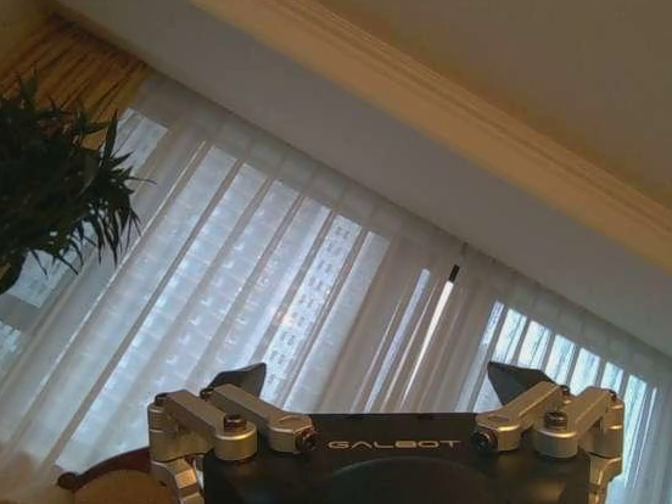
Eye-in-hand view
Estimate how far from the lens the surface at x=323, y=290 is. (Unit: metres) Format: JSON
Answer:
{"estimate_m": 2.44}
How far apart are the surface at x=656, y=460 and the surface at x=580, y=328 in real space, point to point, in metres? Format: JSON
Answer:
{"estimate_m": 0.83}
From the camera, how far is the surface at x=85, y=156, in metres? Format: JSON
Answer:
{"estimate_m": 1.49}
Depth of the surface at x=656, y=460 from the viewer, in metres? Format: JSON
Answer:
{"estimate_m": 2.54}
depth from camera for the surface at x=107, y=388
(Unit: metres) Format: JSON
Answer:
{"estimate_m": 2.14}
